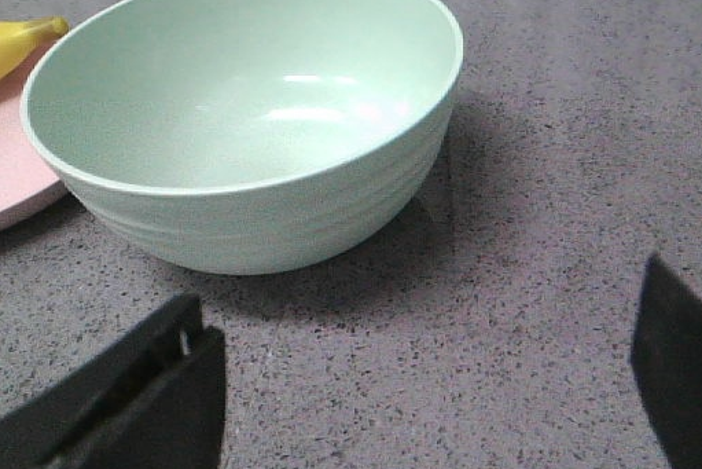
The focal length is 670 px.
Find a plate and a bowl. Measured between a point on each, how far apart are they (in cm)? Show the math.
Plate: at (17, 184), depth ≈ 39.2 cm
Bowl: at (247, 116), depth ≈ 40.5 cm
Gap across the image ≈ 13.5 cm
Depth gap = 40.5 - 39.2 = 1.3 cm
Straight-line distance = sqrt(gap across the image^2 + depth gap^2) = sqrt(13.5^2 + 1.3^2) = 13.6 cm
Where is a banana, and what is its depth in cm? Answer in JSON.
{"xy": [4, 43], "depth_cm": 45.0}
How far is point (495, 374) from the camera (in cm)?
28.6
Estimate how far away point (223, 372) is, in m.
0.118
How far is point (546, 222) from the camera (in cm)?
35.5
